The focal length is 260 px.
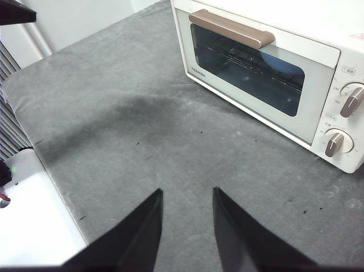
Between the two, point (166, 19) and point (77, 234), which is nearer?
point (77, 234)

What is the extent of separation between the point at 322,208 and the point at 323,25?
0.777ft

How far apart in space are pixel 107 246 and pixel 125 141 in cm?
43.0

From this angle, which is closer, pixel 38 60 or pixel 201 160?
pixel 201 160

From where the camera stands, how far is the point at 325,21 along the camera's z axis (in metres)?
0.285

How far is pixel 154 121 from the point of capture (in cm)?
51.7

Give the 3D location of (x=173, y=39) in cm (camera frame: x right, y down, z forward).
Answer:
(-3.5, -26.6, 71.1)

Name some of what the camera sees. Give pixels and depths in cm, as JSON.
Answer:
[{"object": "steamer", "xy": [318, 35], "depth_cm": 27.3}]

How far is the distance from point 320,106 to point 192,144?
21.7cm

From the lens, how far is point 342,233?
0.331 m

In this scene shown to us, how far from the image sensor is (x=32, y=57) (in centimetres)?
138.7

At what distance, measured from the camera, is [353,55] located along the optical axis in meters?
0.253

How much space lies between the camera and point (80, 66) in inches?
27.43

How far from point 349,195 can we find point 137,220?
37.0 cm

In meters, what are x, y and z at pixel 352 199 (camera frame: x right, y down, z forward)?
(0.229, 0.090, 0.356)

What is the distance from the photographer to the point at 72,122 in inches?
21.74

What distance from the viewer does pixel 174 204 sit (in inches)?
15.46

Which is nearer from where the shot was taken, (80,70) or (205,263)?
(205,263)
